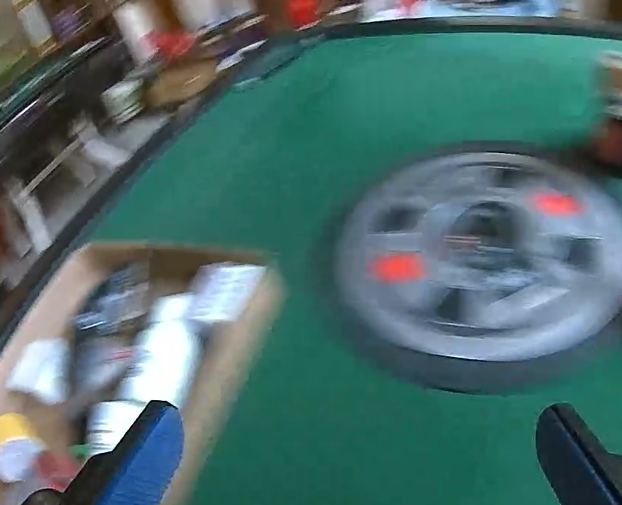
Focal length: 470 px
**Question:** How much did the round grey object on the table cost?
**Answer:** The photo can't show what it cost.

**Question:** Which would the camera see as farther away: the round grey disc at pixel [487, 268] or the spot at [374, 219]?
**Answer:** spot at [374, 219]

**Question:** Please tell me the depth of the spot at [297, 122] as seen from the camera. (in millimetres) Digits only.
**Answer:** 489

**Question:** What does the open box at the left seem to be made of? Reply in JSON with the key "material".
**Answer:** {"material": "cardboard"}

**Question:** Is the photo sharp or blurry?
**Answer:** Blurry, as if from motion

